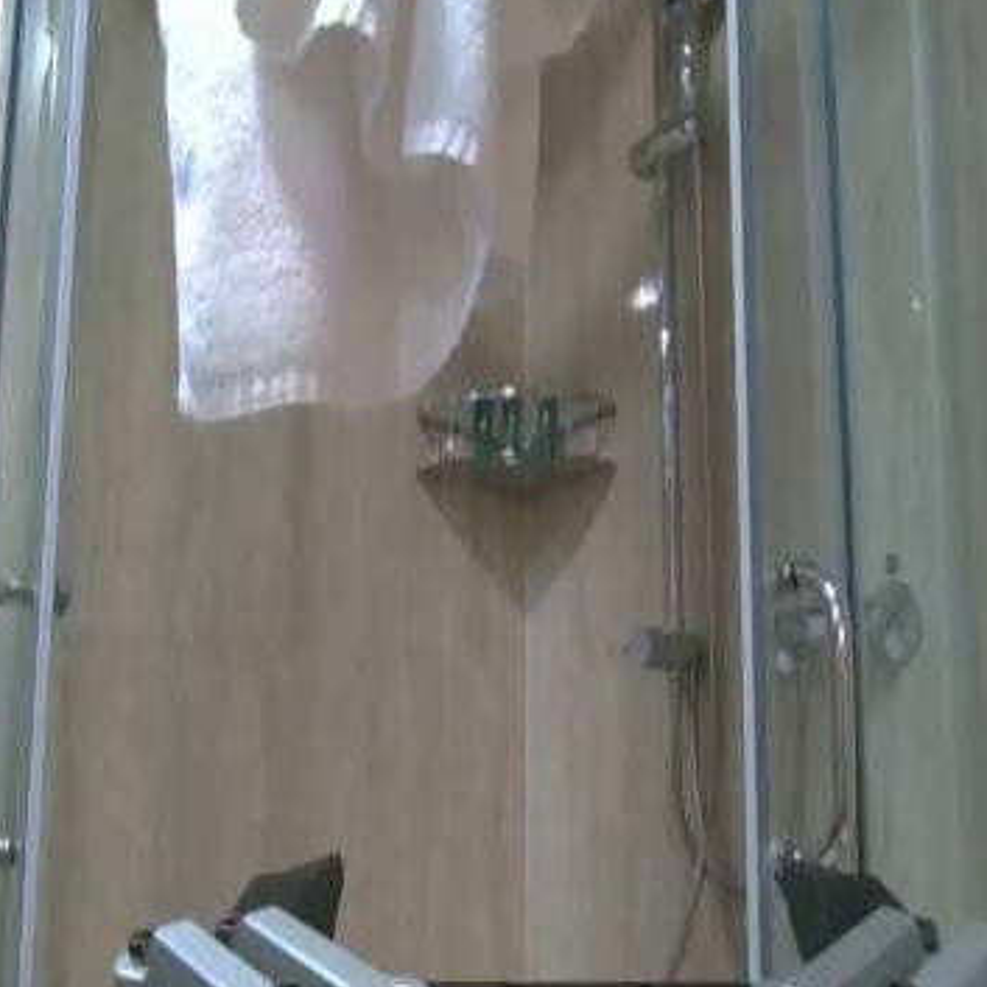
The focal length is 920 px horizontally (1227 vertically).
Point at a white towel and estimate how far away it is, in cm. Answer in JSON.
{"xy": [359, 43], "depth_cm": 50.8}
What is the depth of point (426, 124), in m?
0.49
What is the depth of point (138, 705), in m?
1.19
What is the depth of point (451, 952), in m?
1.43
